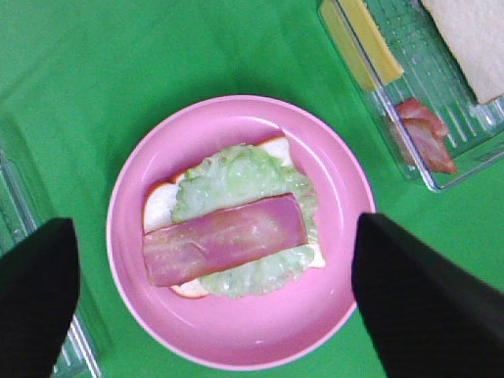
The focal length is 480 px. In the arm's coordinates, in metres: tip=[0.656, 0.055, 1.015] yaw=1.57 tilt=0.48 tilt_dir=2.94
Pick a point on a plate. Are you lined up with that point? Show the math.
Plate: at (252, 332)
Spot straight below the gripper: (172, 197)
Error right in the picture ≈ 0.065 m
Error up in the picture ≈ -0.105 m
Picture right, in the arm's axes = (cos(yaw), sin(yaw)) = (cos(1.57), sin(1.57)) = (0.001, 1.000)
Picture up, in the arm's axes = (-sin(yaw), cos(yaw)) = (-1.000, 0.001)
Move = error right × picture right + error up × picture up = 0.065 × (0.001, 1.000) + (-0.105) × (-1.000, 0.001) = (0.105, 0.065) m
Target = tip + move = (0.656, 0.055) + (0.105, 0.065) = (0.761, 0.120) m
Length of the move = √(0.105² + 0.065²) = 0.123 m
Lined up (within 0.02 m)? 0.123 ≥ 0.02, so no
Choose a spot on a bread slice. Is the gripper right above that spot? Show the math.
Bread slice: at (481, 11)
Spot straight below the gripper: (172, 197)
Error right in the picture ≈ 0.245 m
Error up in the picture ≈ 0.153 m
Picture right, in the arm's axes = (cos(yaw), sin(yaw)) = (cos(1.57), sin(1.57)) = (0.001, 1.000)
Picture up, in the arm's axes = (-sin(yaw), cos(yaw)) = (-1.000, 0.001)
Move = error right × picture right + error up × picture up = 0.245 × (0.001, 1.000) + 0.153 × (-1.000, 0.001) = (-0.153, 0.245) m
Target = tip + move = (0.656, 0.055) + (-0.153, 0.245) = (0.503, 0.300) m
Length of the move = √((-0.153)² + 0.245²) = 0.289 m
Lined up (within 0.02 m)? 0.289 ≥ 0.02, so no
